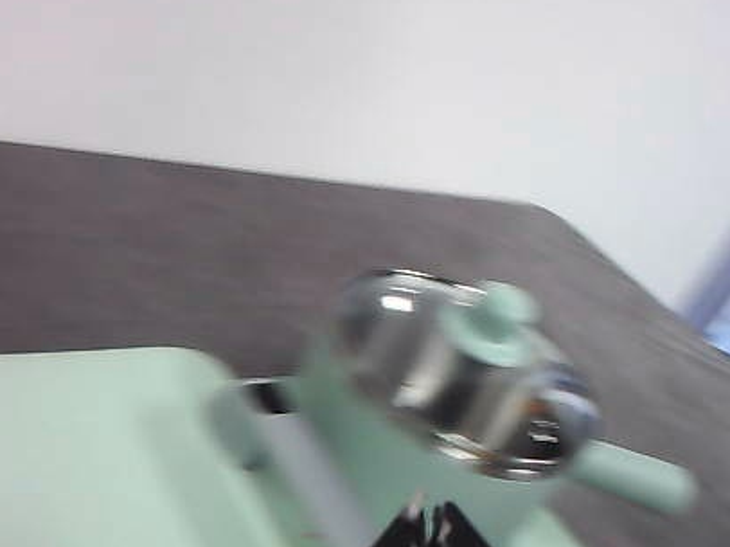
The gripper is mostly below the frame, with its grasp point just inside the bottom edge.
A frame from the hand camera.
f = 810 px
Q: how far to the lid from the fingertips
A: about 28.4 centimeters
